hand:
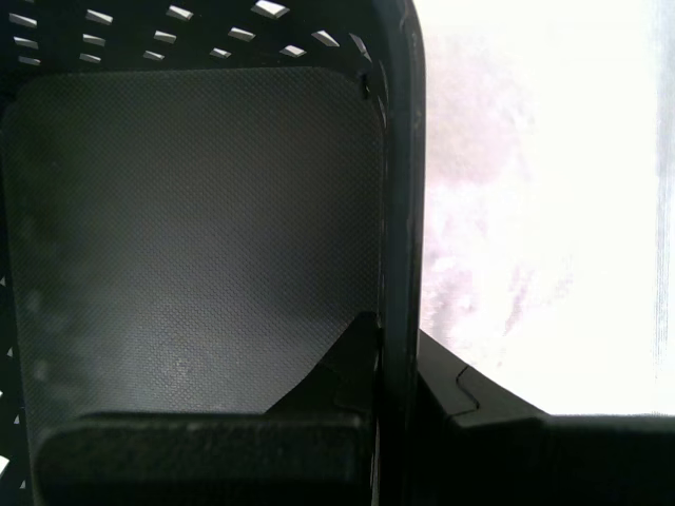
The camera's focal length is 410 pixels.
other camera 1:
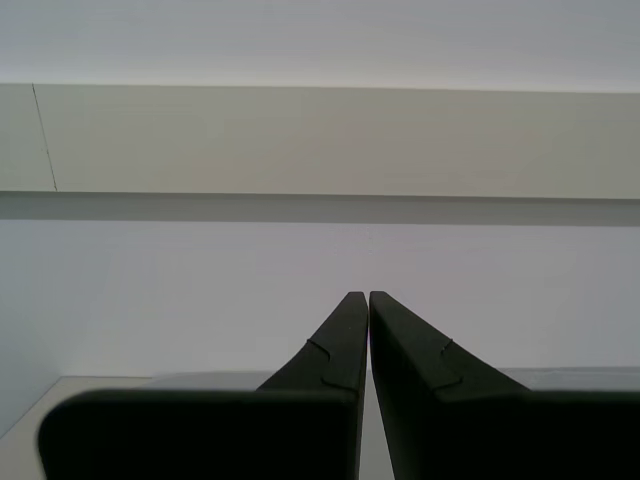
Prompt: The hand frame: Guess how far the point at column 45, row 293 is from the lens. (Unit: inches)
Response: 7.5

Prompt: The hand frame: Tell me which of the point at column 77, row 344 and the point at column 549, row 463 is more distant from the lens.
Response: point at column 77, row 344

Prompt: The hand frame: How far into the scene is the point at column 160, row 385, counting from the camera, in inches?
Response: 7.5

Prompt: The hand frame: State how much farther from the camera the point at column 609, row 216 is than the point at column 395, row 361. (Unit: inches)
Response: 5.1

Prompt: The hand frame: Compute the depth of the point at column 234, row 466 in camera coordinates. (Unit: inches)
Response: 1.4

